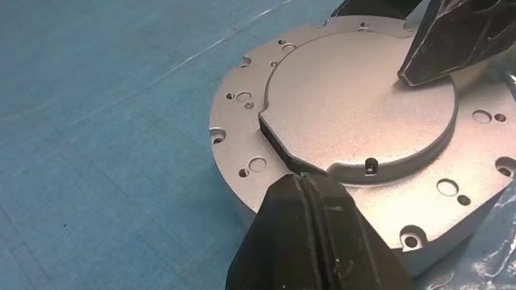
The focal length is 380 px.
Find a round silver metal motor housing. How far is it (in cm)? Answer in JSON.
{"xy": [315, 100], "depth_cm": 11.9}
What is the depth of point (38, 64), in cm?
25.0
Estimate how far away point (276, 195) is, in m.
0.083
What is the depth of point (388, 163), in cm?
10.2
